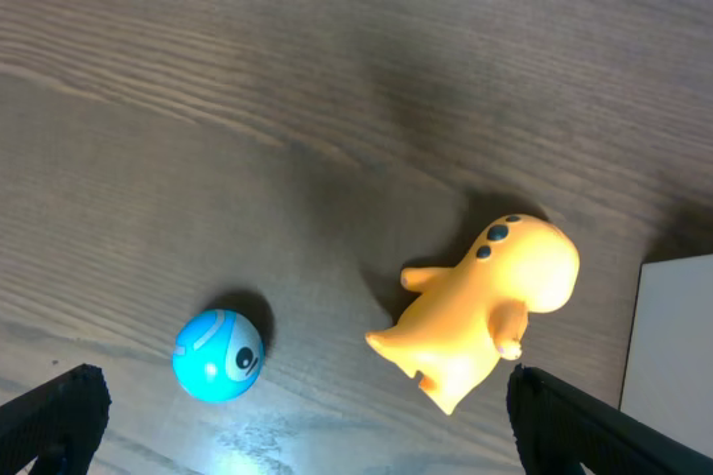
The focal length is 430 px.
| the yellow dinosaur toy side-to-side offset from the jaws | right by 95 millimeters |
| the blue ball distance (gripper tips) | 176 millimeters |
| forward distance from the gripper tips along the approach axis to the yellow dinosaur toy | 135 millimeters |
